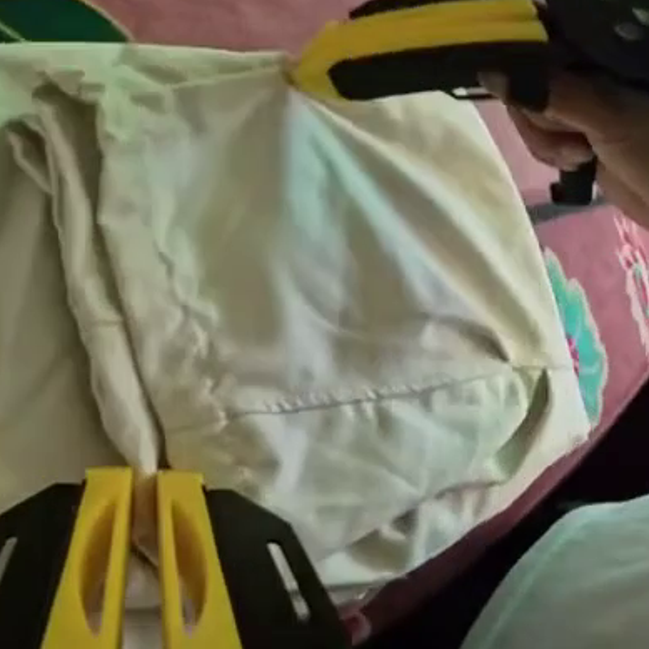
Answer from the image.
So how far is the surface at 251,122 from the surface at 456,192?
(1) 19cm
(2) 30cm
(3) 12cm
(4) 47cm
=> 3
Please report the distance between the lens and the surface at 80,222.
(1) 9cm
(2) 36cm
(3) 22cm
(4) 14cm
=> 4
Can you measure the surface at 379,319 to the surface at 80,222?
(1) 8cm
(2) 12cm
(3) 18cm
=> 2
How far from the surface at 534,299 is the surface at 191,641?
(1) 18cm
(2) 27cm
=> 2
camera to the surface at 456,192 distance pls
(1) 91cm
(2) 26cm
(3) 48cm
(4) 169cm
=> 2
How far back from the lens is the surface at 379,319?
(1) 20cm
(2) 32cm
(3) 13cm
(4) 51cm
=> 1
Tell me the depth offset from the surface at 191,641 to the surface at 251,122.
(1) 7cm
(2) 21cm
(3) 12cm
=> 3
